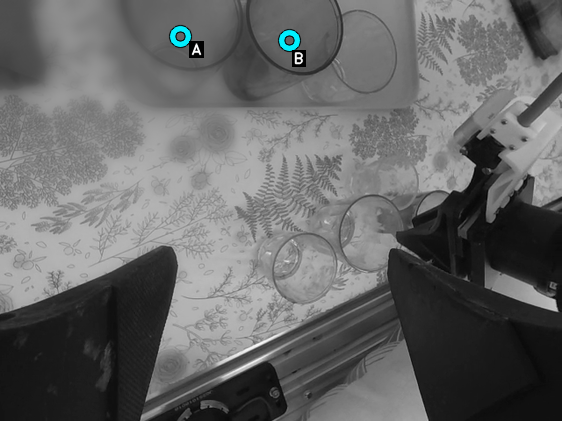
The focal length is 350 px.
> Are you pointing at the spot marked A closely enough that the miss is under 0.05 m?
No
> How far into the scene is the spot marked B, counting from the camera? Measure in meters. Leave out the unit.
0.327
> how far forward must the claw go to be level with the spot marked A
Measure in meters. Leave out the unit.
0.281
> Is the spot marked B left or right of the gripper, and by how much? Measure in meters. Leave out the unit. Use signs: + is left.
-0.007
